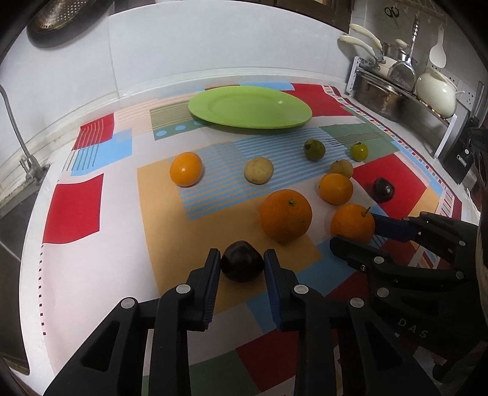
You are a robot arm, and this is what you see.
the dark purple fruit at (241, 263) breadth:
0.026 metres
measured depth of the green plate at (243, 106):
0.313 metres
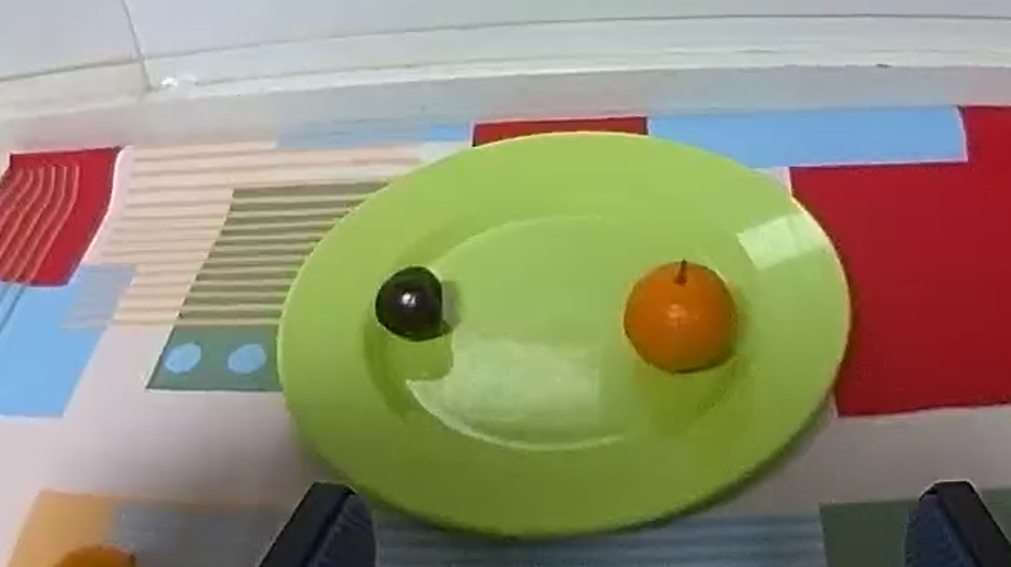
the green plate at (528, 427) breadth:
0.215 metres
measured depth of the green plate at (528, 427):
0.329 metres
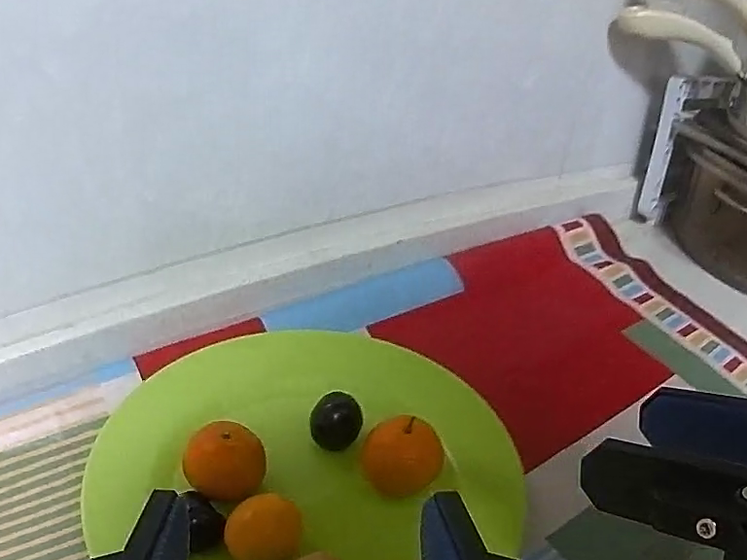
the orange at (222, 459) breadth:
0.040 metres
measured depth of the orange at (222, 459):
0.274 metres
